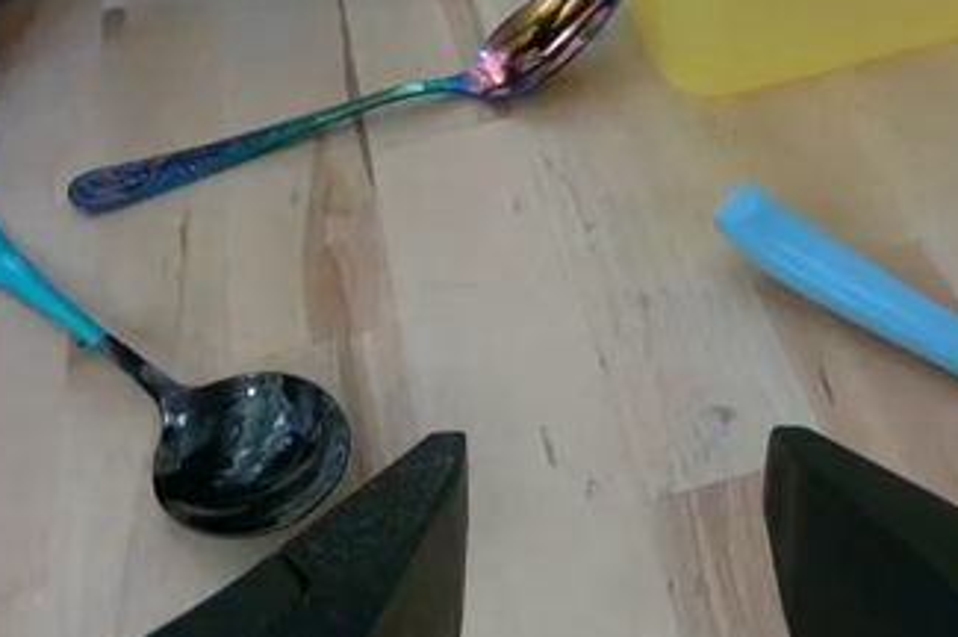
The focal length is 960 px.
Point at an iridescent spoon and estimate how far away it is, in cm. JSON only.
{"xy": [546, 30], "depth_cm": 27.9}
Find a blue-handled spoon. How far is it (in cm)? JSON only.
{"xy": [252, 440], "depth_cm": 20.7}
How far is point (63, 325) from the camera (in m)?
0.26
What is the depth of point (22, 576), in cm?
21.2
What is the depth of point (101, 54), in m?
0.33
